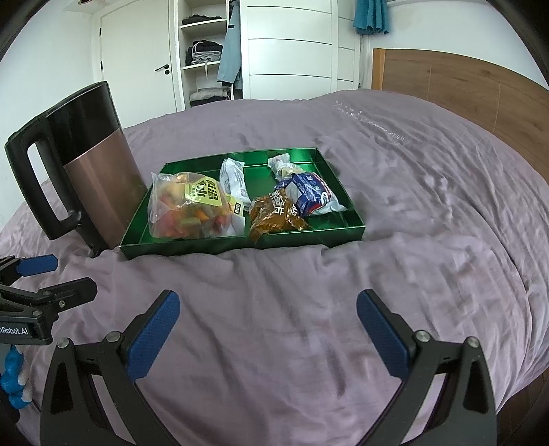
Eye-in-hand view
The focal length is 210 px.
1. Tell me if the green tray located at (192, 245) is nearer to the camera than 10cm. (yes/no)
No.
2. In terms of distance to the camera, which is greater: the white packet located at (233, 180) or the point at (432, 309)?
The white packet located at (233, 180).
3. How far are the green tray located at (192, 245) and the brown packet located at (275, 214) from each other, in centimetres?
9.7cm.
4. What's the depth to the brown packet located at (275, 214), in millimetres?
229mm.
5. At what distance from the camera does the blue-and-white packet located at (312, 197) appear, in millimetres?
258mm.
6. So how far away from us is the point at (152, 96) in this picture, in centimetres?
163.4cm.
